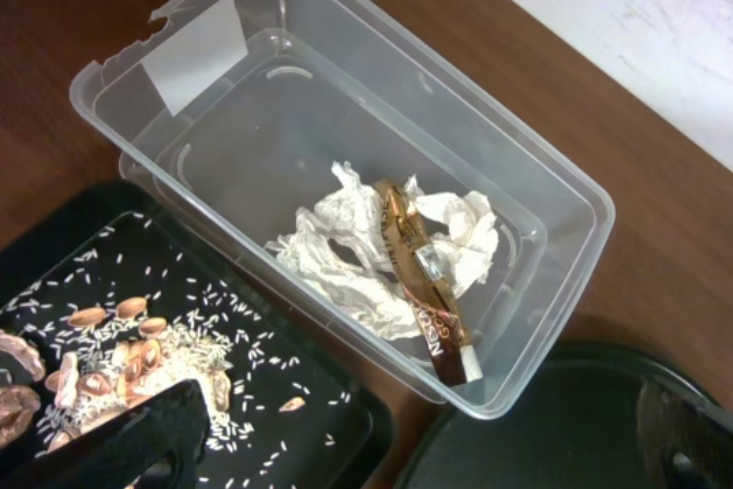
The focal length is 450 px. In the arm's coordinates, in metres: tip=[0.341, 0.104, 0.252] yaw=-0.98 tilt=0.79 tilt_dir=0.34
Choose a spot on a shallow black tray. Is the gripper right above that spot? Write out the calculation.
Shallow black tray: pixel (113, 221)
Spot straight below the gripper: (339, 388)
Offset right in the image: about -0.176 m
Offset up in the image: about 0.115 m
Image right, in the arm's axes = (cos(yaw), sin(yaw)) = (cos(-0.98), sin(-0.98)) = (0.557, -0.830)
Image up, in the arm's axes = (-sin(yaw), cos(yaw)) = (0.830, 0.557)
Move = offset right * image right + offset up * image up = -0.176 * (0.557, -0.830) + 0.115 * (0.830, 0.557) = (-0.003, 0.210) m
New position = tip + move = (0.341, 0.104) + (-0.003, 0.210) = (0.338, 0.314) m
Length of the move = sqrt((-0.003)^2 + 0.210^2) = 0.210 m
Lined up (within 0.02 m)? 0.210 >= 0.02, so no
